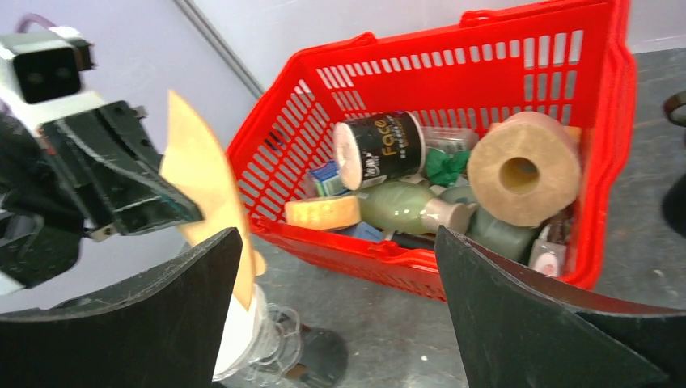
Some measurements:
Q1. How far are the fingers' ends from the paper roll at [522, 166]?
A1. 12.5 inches.

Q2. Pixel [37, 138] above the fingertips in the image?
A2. Yes.

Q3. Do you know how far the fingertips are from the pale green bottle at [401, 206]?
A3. 13.4 inches.

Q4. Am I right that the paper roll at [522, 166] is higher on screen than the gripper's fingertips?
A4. Yes.

